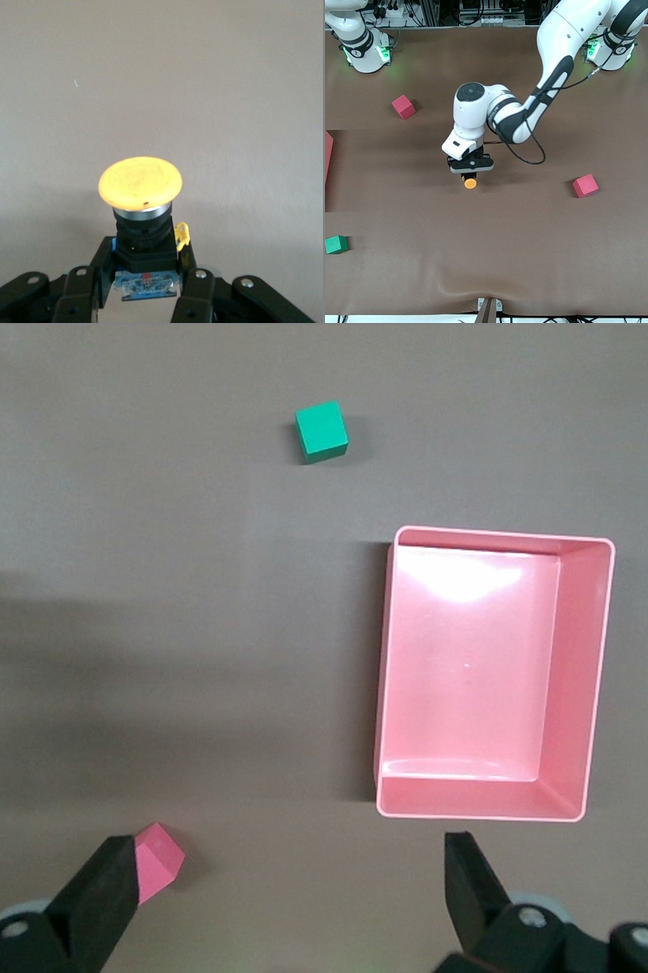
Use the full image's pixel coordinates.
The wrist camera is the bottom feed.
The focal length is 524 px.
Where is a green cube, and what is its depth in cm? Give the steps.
Pixel: (321, 432)
Edges: (314, 405), (328, 458)
Apparent size = √((328 - 314)² + (458 - 405)²) = 55 px
Actual size ≈ 5.9 cm
Depth = focal length · actual size / apparent size = 524 · 5.9 / 55 = 56.2 cm
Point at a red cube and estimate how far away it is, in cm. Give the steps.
Pixel: (157, 854)
Edges: (157, 823), (162, 889)
Apparent size = √((162 - 157)² + (889 - 823)²) = 66 px
Actual size ≈ 8.4 cm
Depth = focal length · actual size / apparent size = 524 · 8.4 / 66 = 66.7 cm
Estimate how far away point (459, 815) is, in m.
0.606
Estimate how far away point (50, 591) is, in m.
0.641
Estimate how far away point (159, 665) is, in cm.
65.7
